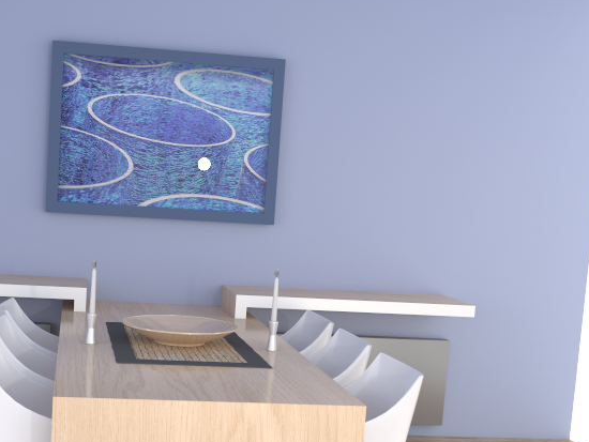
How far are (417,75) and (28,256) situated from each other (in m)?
2.39

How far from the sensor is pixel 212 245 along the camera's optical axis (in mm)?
5291

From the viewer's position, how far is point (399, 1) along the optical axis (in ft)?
17.9

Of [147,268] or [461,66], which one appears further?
[461,66]

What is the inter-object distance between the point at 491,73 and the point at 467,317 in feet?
4.60

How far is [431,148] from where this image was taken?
555 centimetres

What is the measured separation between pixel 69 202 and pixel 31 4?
106 centimetres

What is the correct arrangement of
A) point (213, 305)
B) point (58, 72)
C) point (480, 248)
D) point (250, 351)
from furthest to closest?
point (480, 248), point (213, 305), point (58, 72), point (250, 351)

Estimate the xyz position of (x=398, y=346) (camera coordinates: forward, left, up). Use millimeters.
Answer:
(5483, -596, -720)

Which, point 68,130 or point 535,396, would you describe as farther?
point 535,396

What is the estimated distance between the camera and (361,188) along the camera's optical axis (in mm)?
5468

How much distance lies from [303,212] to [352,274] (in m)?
0.46

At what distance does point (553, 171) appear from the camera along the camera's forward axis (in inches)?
225

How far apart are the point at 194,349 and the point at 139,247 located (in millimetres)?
1467

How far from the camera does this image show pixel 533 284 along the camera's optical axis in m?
5.73

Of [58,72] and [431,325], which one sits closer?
[58,72]

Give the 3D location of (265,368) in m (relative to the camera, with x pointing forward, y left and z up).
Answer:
(3.57, 0.11, -0.56)

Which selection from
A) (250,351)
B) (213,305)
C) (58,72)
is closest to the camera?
(250,351)

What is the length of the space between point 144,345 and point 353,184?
1991 mm

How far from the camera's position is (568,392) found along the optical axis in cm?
582

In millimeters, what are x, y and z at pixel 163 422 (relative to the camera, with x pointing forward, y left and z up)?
(2923, 410, -631)

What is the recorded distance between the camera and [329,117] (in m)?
5.40

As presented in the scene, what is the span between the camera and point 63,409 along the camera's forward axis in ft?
9.35
